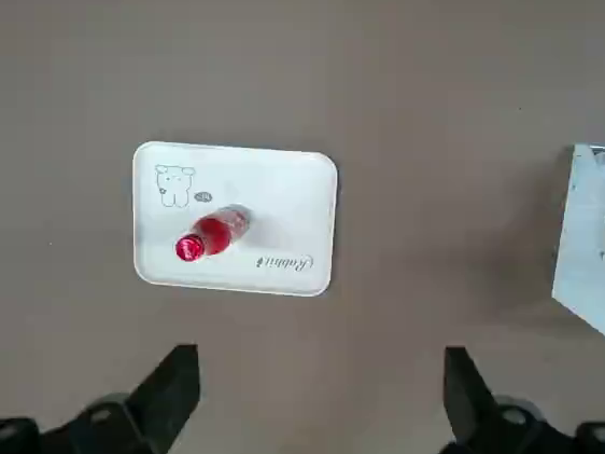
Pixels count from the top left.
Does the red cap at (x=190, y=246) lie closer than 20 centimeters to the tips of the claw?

No.

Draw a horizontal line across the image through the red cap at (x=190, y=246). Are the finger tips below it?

Yes.

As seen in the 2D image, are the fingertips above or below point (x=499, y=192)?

Below.

